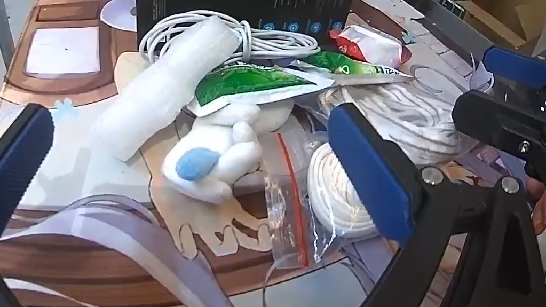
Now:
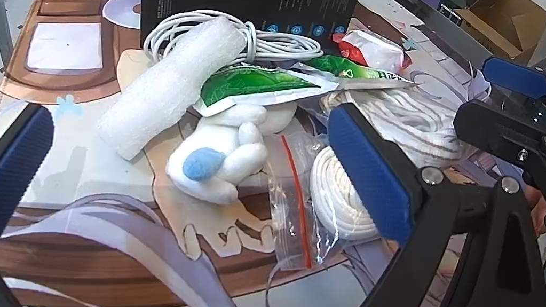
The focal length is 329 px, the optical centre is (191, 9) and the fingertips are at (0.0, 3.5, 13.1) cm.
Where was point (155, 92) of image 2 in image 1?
[148, 94]
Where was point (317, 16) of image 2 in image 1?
[313, 12]
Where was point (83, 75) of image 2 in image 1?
[81, 78]
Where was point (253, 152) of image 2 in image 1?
[247, 151]
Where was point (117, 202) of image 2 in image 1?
[113, 203]
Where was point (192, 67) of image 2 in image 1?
[185, 68]
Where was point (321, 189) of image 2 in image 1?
[318, 187]
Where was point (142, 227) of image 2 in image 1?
[138, 227]
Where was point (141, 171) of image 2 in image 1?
[138, 171]
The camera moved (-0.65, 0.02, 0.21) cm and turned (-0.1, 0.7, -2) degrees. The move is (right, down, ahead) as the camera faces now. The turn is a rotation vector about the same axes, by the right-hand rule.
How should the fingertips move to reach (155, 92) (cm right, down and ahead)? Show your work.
Same point in image 1: (148, 94)
Lens distortion: small
With the camera's turn undone = (148, 94) rotated by (0.1, -0.7, 2) degrees = (141, 92)
Shift in x = 141 − 155 = -14 px
Pixels from centre = 141 − 191 = -50 px
Depth = (focal length × move right − pixels from centre × move ahead) / shift = (329 × (-0.65) − (-50) × 0.21) / (-14) = (-213.85 − (-10.5)) / (-14) = -203.35 / (-14) = 14.5 cm
Right of the camera = (x − centre x) × depth / focal length = (155 − 191) × 14.5 / 329 = -1.6 cm
Down from the camera = (y − centre y) × depth / focal length = (92 − 9) × 14.5 / 329 = 3.7 cm
Offset = (right, down, depth) − fingertips = (-1.6, 3.7, 14.5) − (0.0, 3.5, 13.1) = (-1.6, 0.2, 1.4) cm
Between the fingers? maybe
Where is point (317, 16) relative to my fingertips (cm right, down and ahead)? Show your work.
Same point in image 1: (313, 12)
Lens distortion: small
With the camera's turn undone = (313, 12) rotated by (0.1, -0.7, 2) degrees = (308, 16)
Shift in x = 308 − 317 = -9 px, too small to triangulate
Depth by eye ≈ 25.0 cm
Right of the camera ≈ 10.1 cm
Down from the camera ≈ 0.5 cm
Offset = (right, down, depth) − fingertips = (10.1, 0.5, 25.0) − (0.0, 3.5, 13.1) = (10.1, -3.0, 11.9) cm
Between the fingers? no
